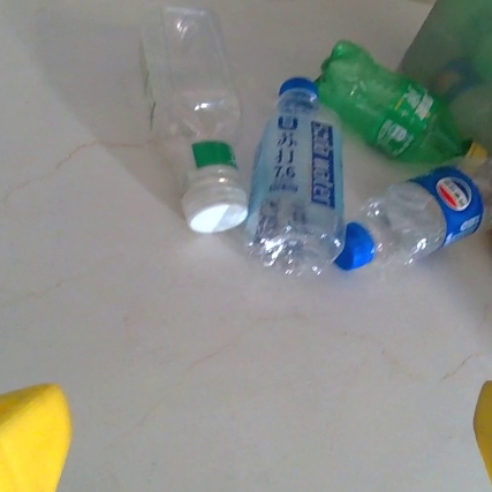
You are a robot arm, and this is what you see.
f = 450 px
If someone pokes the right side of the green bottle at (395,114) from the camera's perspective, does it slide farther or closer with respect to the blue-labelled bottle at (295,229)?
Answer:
closer
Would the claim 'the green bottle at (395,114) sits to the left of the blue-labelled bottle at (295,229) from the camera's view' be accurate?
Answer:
no
